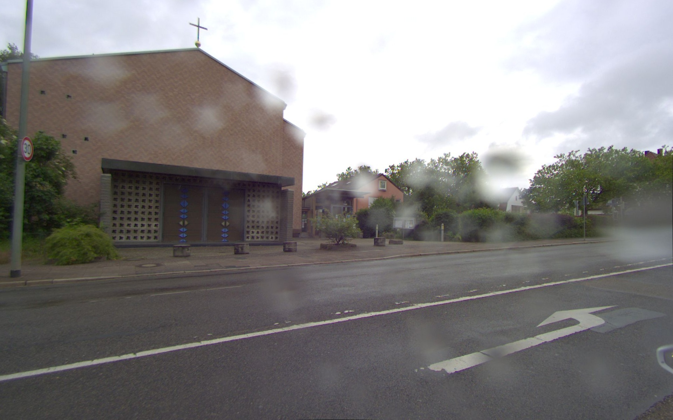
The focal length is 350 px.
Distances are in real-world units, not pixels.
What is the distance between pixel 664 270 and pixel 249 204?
18176 millimetres

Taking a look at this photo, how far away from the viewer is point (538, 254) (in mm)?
13138

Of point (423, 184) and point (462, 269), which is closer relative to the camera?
point (462, 269)

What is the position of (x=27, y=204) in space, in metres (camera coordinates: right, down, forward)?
(-12.37, -0.32, 13.69)

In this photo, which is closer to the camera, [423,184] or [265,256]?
[265,256]

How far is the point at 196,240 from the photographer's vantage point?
59.1 ft

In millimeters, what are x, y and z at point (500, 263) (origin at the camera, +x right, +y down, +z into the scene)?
(4969, 1525, 10658)

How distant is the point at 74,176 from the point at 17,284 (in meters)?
13.5

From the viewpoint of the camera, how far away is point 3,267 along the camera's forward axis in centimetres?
950

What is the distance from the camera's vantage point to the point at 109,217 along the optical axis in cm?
1681

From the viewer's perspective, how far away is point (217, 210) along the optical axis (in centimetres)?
1964

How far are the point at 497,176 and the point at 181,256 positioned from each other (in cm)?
4680

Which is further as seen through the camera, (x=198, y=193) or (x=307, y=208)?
(x=307, y=208)

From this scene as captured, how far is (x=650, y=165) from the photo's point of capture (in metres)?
46.8

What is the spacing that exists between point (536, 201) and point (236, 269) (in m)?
58.4

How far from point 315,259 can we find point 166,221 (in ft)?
33.2

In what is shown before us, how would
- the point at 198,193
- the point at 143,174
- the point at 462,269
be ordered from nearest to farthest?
the point at 462,269
the point at 143,174
the point at 198,193

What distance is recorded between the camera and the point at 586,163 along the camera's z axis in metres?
50.0

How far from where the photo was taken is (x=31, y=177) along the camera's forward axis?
1349 cm

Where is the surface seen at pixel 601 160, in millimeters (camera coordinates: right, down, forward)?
(36937, -7086, 48576)

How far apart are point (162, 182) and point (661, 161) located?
2334 inches

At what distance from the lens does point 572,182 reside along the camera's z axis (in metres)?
48.1

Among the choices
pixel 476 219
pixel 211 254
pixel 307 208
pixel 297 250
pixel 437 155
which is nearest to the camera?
pixel 211 254
